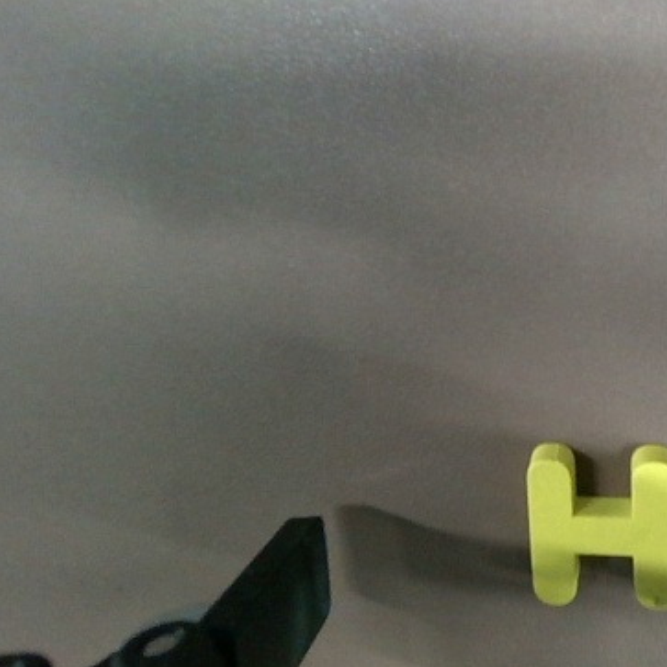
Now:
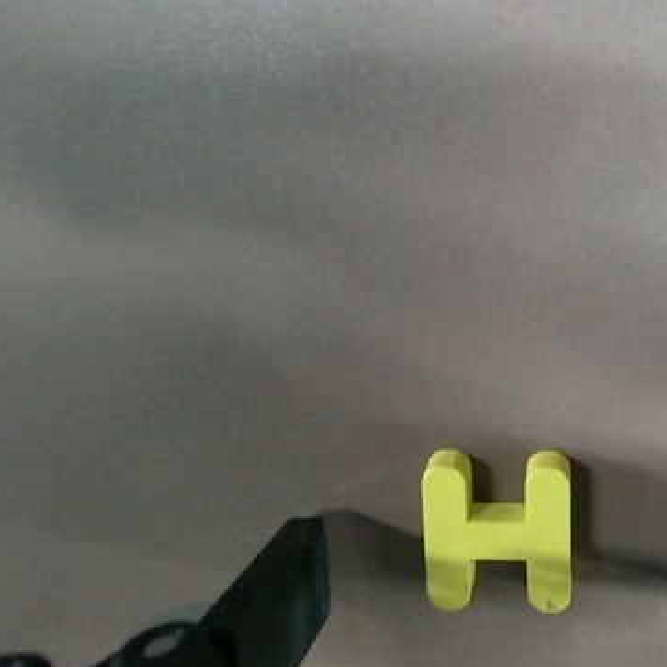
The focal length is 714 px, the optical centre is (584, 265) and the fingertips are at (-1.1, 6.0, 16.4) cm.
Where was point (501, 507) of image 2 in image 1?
[606, 502]
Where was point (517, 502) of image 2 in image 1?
[623, 497]
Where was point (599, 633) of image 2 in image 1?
out of view
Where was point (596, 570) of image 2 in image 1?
out of view
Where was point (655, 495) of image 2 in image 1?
out of view
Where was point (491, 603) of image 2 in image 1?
[596, 598]
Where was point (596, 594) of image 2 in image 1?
out of view
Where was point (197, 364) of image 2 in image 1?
[302, 358]
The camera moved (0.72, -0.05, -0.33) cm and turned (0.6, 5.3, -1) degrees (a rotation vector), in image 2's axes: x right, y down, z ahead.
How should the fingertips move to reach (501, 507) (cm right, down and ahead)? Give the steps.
Match in image 1: (606, 502)
Lens distortion: small
Without the rotation = (606, 502) rotated by (-0.6, -5.3, 1) degrees = (536, 511)
Parallax in x = 536 − 501 = 35 px
Pixels from centre = 536 − 584 = -48 px
Depth = (focal length × move right − pixels from centre × move ahead) / parallax = (714 × 0.72 − (-48) × (-0.33)) / 35 = (514.08 − 15.84) / 35 = 498.24 / 35 = 14.2 cm
Right of the camera = (x − centre x) × depth / focal length = (501 − 584) × 14.2 / 714 = -1.7 cm
Down from the camera = (y − centre y) × depth / focal length = (507 − 265) × 14.2 / 714 = 4.8 cm
Offset = (right, down, depth) − fingertips = (-1.7, 4.8, 14.2) − (-1.1, 6.0, 16.4) = (-0.6, -1.2, -2.2) cm
Between the fingers? maybe
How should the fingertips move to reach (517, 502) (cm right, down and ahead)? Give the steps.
Match in image 1: (623, 497)
Lens distortion: small
Without the rotation = (623, 497) rotated by (-0.6, -5.3, 1) degrees = (553, 505)
Parallax in x = 553 − 517 = 36 px
Pixels from centre = 553 − 584 = -31 px
Depth = (focal length × move right − pixels from centre × move ahead) / parallax = (714 × 0.72 − (-31) × (-0.33)) / 36 = (514.08 − 10.23) / 36 = 503.85 / 36 = 14.0 cm
Right of the camera = (x − centre x) × depth / focal length = (517 − 584) × 14.0 / 714 = -1.3 cm
Down from the camera = (y − centre y) × depth / focal length = (502 − 265) × 14.0 / 714 = 4.6 cm
Offset = (right, down, depth) − fingertips = (-1.3, 4.6, 14.0) − (-1.1, 6.0, 16.4) = (-0.2, -1.4, -2.4) cm
Between the fingers? maybe
